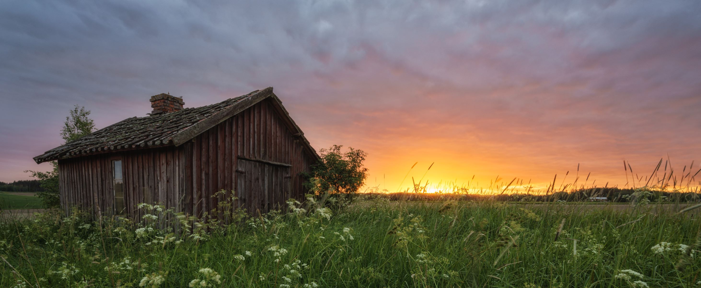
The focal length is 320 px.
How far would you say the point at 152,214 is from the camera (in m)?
10.1

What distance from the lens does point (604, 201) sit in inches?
242

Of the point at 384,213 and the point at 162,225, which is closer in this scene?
the point at 384,213

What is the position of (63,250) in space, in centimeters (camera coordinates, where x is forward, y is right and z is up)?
(582, -518, -193)

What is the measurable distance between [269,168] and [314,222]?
722cm

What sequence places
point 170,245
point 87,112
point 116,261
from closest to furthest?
point 116,261
point 170,245
point 87,112

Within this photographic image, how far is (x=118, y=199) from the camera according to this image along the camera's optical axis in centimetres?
1041

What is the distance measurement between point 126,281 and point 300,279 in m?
2.06

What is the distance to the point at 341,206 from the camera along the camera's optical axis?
10.6 metres

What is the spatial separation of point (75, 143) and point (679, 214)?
60.4 feet

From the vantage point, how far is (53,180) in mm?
20594

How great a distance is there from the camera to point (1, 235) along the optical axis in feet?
30.3

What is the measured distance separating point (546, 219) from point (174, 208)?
866 centimetres

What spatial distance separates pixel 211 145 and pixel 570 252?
336 inches

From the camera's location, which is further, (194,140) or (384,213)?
(194,140)

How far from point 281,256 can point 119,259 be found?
2562 mm

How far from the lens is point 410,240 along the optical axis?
129 inches

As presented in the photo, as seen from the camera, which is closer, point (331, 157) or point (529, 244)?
point (529, 244)

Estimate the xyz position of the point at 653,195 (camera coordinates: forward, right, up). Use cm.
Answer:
(538, 506, -86)

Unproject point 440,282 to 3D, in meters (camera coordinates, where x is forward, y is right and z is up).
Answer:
(3.42, 0.95, -1.46)

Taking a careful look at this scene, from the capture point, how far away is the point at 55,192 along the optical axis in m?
20.2

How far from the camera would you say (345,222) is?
23.9 feet

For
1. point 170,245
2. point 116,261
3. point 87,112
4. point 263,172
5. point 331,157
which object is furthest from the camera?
point 87,112
